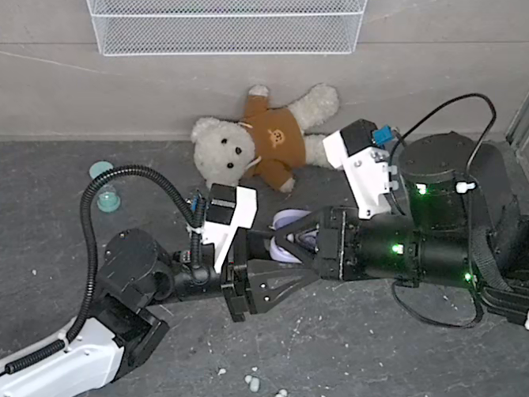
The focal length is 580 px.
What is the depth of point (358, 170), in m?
0.54
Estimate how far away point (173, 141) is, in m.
1.23
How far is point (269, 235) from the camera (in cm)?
63.2
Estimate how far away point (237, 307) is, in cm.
60.1
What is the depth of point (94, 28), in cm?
91.5
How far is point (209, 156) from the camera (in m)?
1.09
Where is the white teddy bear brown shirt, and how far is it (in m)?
(225, 152), 1.089 m
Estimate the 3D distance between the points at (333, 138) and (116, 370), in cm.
32.2
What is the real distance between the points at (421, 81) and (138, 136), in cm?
59.9
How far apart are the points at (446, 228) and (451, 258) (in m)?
0.04
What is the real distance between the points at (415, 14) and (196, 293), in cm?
71.9
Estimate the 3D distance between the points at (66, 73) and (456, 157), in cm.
88.1
